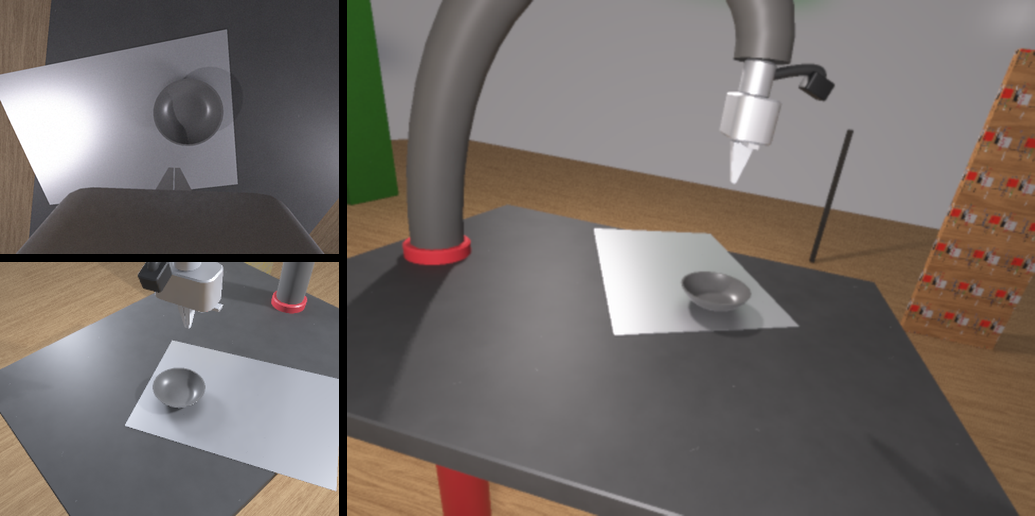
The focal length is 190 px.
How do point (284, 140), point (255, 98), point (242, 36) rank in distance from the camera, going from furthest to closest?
point (284, 140)
point (255, 98)
point (242, 36)

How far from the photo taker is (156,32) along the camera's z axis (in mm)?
282

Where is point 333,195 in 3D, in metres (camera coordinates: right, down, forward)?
(0.313, 0.131, 0.359)

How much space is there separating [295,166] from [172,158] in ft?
0.737

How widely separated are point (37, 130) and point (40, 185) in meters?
0.124

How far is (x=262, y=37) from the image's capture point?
277 millimetres

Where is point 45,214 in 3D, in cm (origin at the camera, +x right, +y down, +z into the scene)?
(-27.6, 19.5, 41.7)

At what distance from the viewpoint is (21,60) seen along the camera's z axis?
0.989m

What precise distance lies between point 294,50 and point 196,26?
0.151 metres

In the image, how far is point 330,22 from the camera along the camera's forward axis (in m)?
0.266

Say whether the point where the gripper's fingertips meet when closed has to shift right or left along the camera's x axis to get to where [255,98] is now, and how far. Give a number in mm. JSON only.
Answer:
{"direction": "right", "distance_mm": 137}

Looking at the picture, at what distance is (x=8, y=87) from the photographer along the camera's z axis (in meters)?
0.323

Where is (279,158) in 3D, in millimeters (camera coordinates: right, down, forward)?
(200, 57, 340)

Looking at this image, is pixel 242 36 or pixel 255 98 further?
pixel 255 98

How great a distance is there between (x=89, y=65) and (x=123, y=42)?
68 millimetres

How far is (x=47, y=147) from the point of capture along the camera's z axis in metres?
0.358

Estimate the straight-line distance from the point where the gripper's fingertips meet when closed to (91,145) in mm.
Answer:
256

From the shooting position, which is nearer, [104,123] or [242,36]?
[242,36]

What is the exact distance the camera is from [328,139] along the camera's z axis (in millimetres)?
323

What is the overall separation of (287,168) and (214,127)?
0.169 metres

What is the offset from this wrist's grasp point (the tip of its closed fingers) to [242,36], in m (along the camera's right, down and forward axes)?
(0.105, -0.167, 0.133)

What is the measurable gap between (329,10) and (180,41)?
0.210 meters

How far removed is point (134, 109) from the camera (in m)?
0.323

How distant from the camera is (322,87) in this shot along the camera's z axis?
295 millimetres

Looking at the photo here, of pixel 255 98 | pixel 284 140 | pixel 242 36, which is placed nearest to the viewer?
pixel 242 36
